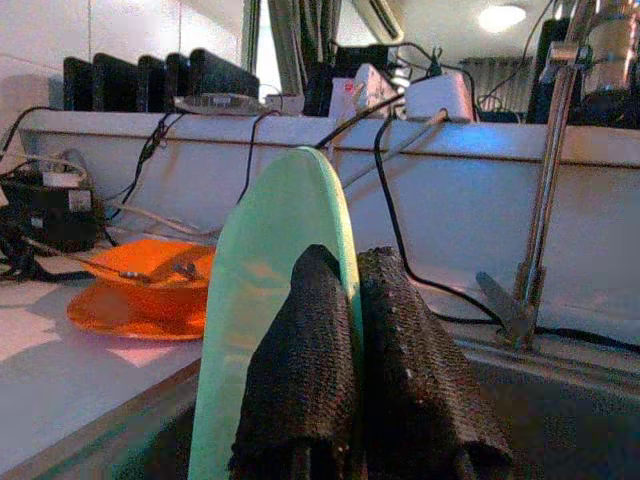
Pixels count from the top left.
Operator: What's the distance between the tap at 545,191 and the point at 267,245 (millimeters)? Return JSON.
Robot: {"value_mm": 321}
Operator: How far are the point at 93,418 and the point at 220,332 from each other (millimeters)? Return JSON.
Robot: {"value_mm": 136}
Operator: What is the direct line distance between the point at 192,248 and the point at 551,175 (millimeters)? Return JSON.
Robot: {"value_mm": 428}
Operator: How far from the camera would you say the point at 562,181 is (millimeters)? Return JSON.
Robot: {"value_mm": 428}
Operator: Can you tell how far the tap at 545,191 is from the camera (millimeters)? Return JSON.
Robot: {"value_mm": 395}
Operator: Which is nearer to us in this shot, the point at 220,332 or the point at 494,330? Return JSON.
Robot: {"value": "point at 220,332"}
